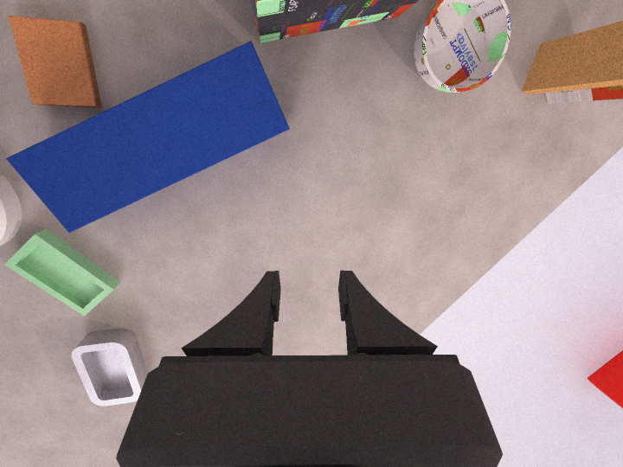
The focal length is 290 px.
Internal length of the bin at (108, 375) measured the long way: 0.067 m
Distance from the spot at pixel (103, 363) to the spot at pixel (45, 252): 0.134 m
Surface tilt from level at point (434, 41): 0°
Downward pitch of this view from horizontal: 68°
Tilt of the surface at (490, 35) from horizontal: 74°
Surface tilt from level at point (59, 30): 0°
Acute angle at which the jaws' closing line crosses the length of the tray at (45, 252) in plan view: 50°
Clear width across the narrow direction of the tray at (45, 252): 0.031 m
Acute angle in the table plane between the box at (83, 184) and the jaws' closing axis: 23°
